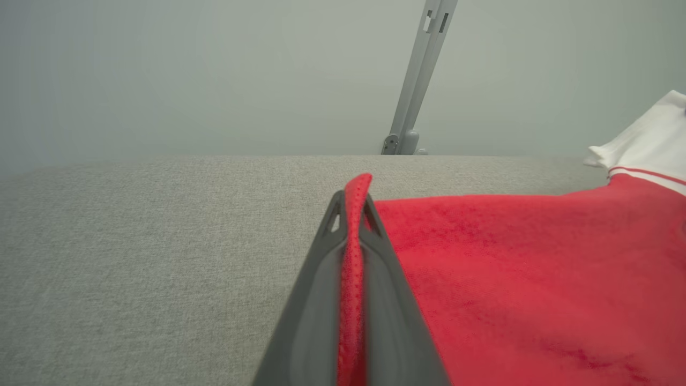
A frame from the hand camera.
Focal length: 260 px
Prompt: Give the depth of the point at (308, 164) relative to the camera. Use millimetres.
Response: About 299 millimetres

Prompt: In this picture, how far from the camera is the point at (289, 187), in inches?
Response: About 10.0 inches

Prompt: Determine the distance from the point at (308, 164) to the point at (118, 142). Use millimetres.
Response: About 488 millimetres

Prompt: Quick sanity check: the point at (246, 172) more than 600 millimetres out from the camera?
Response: No

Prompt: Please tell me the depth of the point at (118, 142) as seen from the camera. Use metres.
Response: About 0.526 metres

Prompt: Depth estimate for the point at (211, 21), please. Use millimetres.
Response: About 429 millimetres

